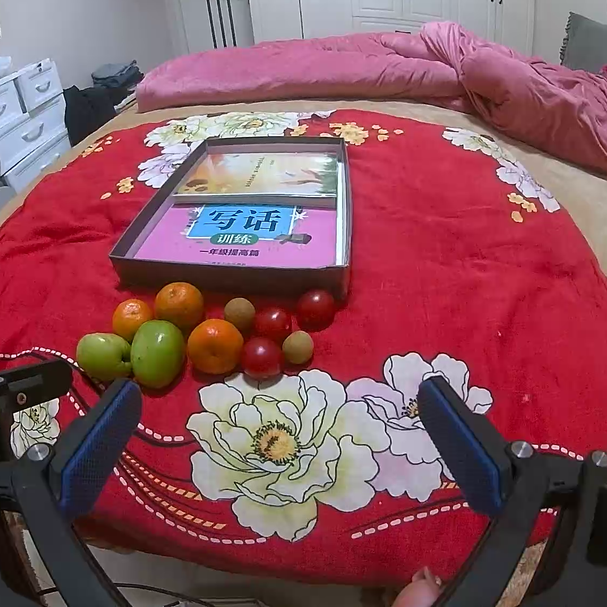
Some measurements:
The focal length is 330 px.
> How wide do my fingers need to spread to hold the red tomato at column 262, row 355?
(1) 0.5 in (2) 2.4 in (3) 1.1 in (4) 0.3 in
(3) 1.1 in
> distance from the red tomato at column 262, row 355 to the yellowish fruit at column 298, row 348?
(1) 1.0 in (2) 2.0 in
(1) 1.0 in
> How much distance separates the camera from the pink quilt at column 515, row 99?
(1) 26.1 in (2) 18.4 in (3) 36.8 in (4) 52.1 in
(2) 18.4 in
